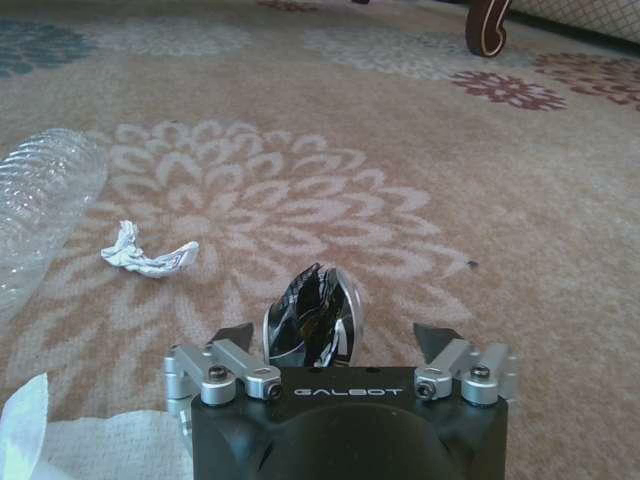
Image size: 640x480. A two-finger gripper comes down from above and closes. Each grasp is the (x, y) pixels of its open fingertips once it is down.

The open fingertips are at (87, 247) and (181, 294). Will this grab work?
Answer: No

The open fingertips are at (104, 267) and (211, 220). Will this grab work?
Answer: No

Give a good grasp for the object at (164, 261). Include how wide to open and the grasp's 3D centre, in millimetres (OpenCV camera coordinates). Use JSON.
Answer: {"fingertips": [[109, 230], [206, 267]], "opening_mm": 88, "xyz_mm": [-118, 4, 290]}

